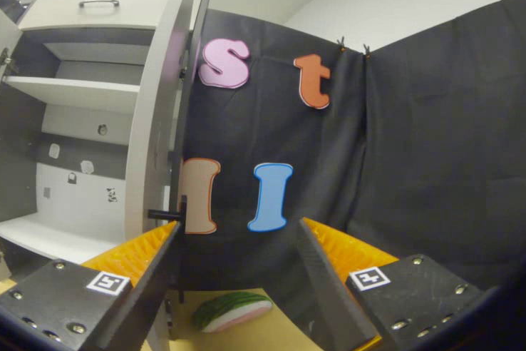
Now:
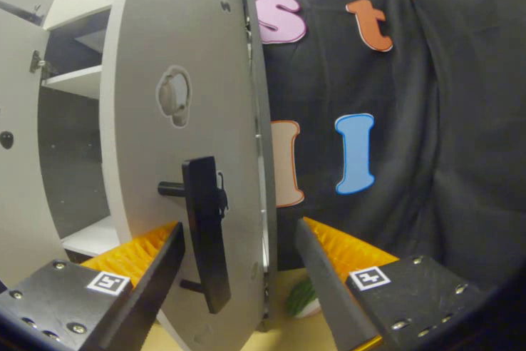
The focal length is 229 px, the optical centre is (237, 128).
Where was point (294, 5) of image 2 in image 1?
[244, 52]
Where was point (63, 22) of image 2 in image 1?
[37, 26]
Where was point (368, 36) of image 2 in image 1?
[306, 93]
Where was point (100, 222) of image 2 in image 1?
[28, 216]
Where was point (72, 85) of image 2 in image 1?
[32, 88]
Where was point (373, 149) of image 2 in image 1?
[288, 196]
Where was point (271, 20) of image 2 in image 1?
[218, 63]
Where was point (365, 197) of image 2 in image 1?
[276, 236]
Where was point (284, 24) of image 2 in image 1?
[230, 69]
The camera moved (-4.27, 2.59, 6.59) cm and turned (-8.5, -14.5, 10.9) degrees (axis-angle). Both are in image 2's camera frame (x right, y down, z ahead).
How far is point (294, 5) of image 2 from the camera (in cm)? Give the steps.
Match in image 1: (244, 52)
Lens distortion: too large to triangulate
Depth ≈ 70.0 cm
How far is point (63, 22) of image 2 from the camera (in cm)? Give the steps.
Match in image 1: (37, 26)
Lens distortion: too large to triangulate
Depth ≈ 36.8 cm
